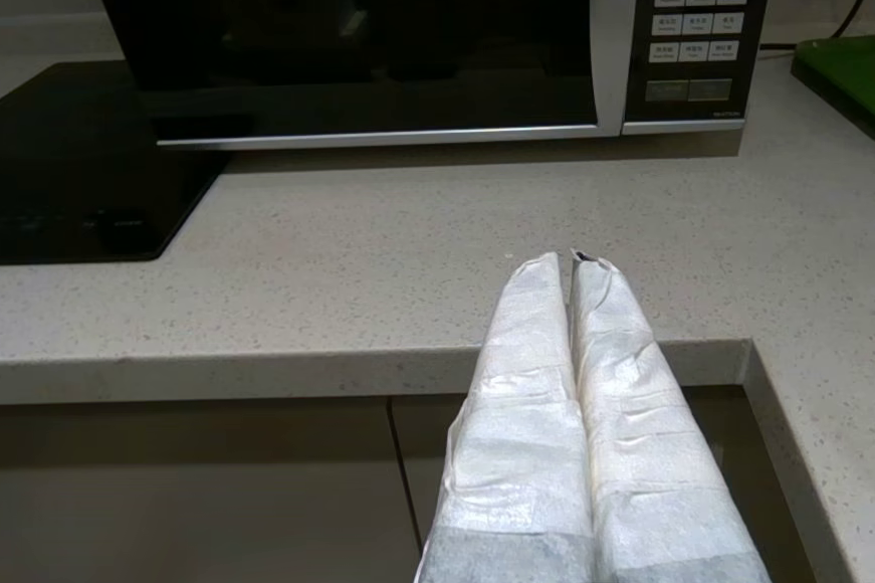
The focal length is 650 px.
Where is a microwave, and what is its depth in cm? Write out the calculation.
Pixel: (300, 47)
Edge pixels: (123, 49), (755, 49)
Apparent size = 755 - 123 = 632 px
Real size ≈ 48.0 cm
Distance from the camera = focal length · real size / apparent size = 650 · 48.0 / 632 = 49.4 cm
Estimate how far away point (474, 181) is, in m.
0.52
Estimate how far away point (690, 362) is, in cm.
38.2
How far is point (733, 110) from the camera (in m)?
0.51
